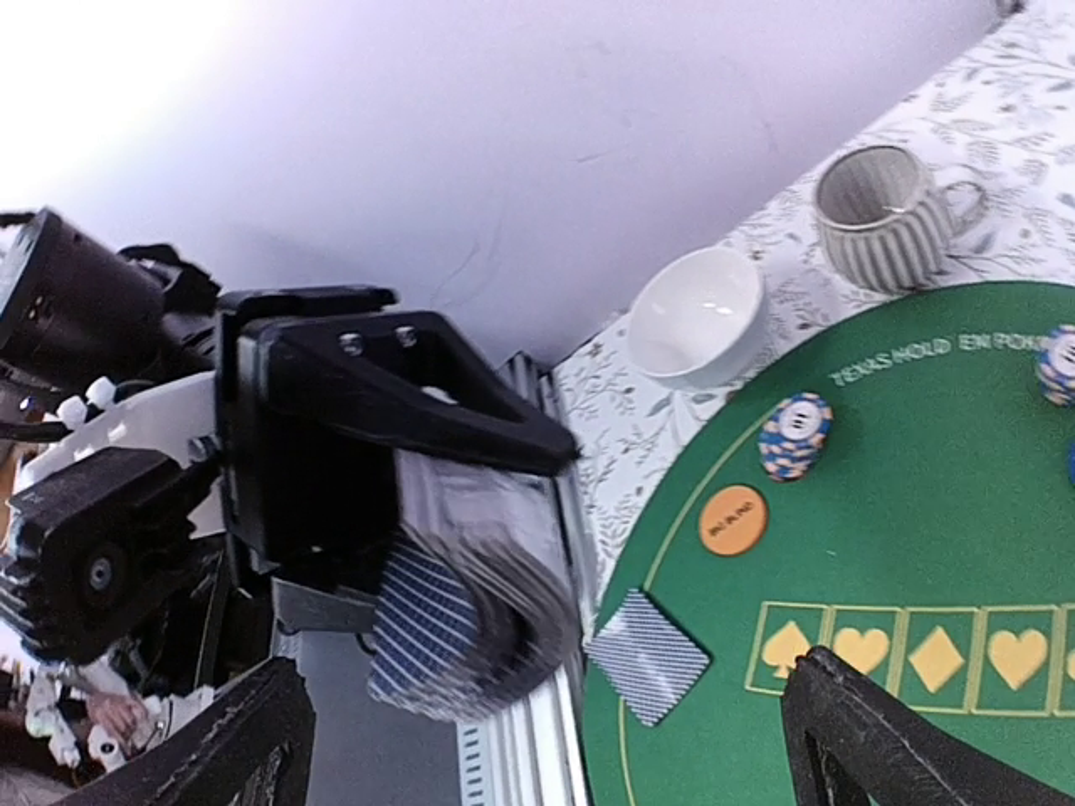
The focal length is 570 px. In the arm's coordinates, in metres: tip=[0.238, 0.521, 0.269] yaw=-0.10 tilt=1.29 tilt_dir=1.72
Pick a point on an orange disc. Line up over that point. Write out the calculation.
Orange disc: at (733, 521)
Spot straight below the gripper: (867, 741)
Gap right in the picture ≈ -0.049 m
Gap up in the picture ≈ 0.163 m
Picture right, in the arm's axes = (cos(yaw), sin(yaw)) = (cos(-0.10), sin(-0.10)) = (0.995, -0.100)
Picture up, in the arm's axes = (-sin(yaw), cos(yaw)) = (0.100, 0.995)
Move = gap right * picture right + gap up * picture up = -0.049 * (0.995, -0.100) + 0.163 * (0.100, 0.995) = (-0.032, 0.167) m
Target = tip + move = (0.238, 0.521) + (-0.032, 0.167) = (0.206, 0.688) m
Distance to move = sqrt((-0.032)^2 + 0.167^2) = 0.170 m
Lined up to begin with (within 0.02 m)? 0.170 >= 0.02, so no
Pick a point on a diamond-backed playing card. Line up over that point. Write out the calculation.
Diamond-backed playing card: at (647, 659)
Spot straight below the gripper: (867, 741)
Gap right in the picture ≈ -0.131 m
Gap up in the picture ≈ 0.090 m
Picture right, in the arm's axes = (cos(yaw), sin(yaw)) = (cos(-0.10), sin(-0.10)) = (0.995, -0.100)
Picture up, in the arm's axes = (-sin(yaw), cos(yaw)) = (0.100, 0.995)
Move = gap right * picture right + gap up * picture up = -0.131 * (0.995, -0.100) + 0.090 * (0.100, 0.995) = (-0.121, 0.103) m
Target = tip + move = (0.238, 0.521) + (-0.121, 0.103) = (0.117, 0.624) m
Distance to move = sqrt((-0.121)^2 + 0.103^2) = 0.159 m
Lined up to begin with (within 0.02 m)? 0.159 >= 0.02, so no
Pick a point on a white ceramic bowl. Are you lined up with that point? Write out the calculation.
White ceramic bowl: at (696, 319)
Spot straight below the gripper: (867, 741)
Gap right in the picture ≈ -0.022 m
Gap up in the picture ≈ 0.323 m
Picture right, in the arm's axes = (cos(yaw), sin(yaw)) = (cos(-0.10), sin(-0.10)) = (0.995, -0.100)
Picture up, in the arm's axes = (-sin(yaw), cos(yaw)) = (0.100, 0.995)
Move = gap right * picture right + gap up * picture up = -0.022 * (0.995, -0.100) + 0.323 * (0.100, 0.995) = (0.010, 0.324) m
Target = tip + move = (0.238, 0.521) + (0.010, 0.324) = (0.248, 0.845) m
Distance to move = sqrt(0.010^2 + 0.324^2) = 0.324 m
Lined up (within 0.02 m)? 0.324 >= 0.02, so no
